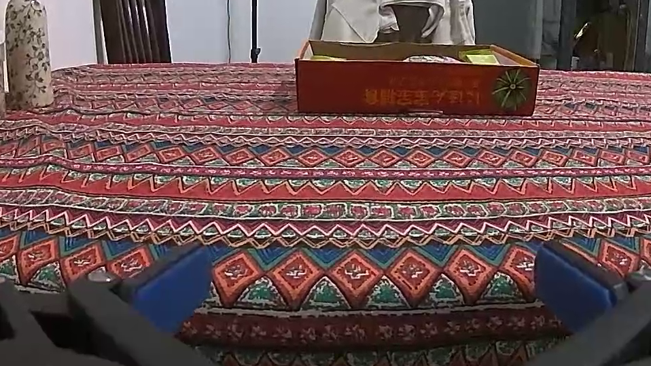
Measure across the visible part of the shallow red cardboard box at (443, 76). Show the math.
Physical size ≈ 32.5 cm
Edges: (295, 74), (539, 78)
Size in the image = √((539 − 295)² + (78 − 74)²) = 244 px
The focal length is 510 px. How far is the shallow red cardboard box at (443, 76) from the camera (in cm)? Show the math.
Depth = focal length × physical size / size in the image = 510 × 32.5 / 244 = 67.9 cm
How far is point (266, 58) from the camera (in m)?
2.189
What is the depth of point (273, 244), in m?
0.325
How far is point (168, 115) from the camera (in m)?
0.614
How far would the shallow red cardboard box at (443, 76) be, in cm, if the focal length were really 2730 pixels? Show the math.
Depth = focal length × physical size / size in the image = 2730 × 32.5 / 244 = 363.6 cm
